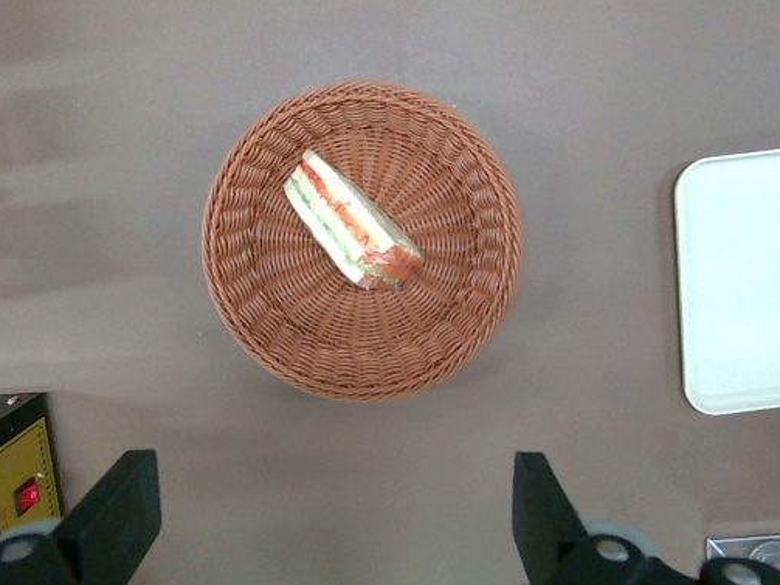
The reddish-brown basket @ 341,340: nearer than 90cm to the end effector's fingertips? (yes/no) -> yes
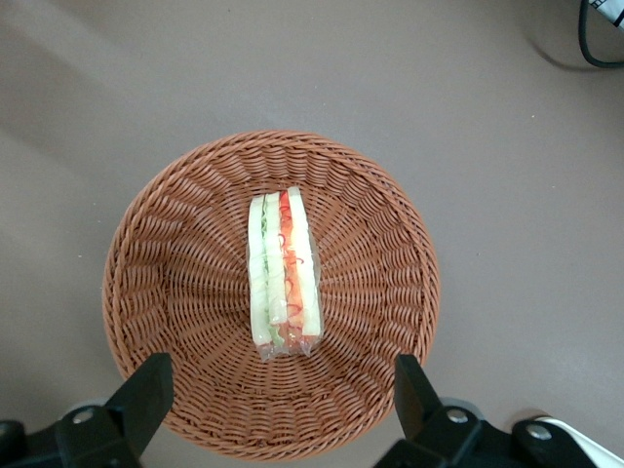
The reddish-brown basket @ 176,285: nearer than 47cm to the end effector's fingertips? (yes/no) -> yes
